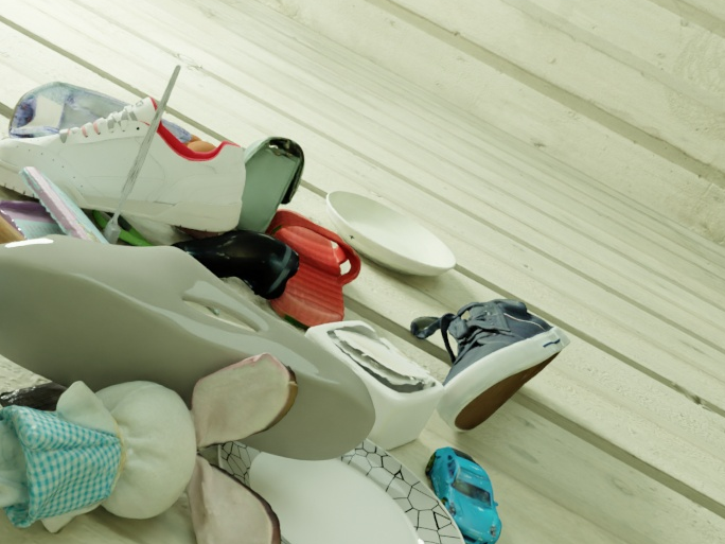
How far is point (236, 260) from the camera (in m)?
0.863
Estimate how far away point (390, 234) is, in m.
1.211
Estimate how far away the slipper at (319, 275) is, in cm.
101.3
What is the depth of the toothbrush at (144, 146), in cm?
79.1
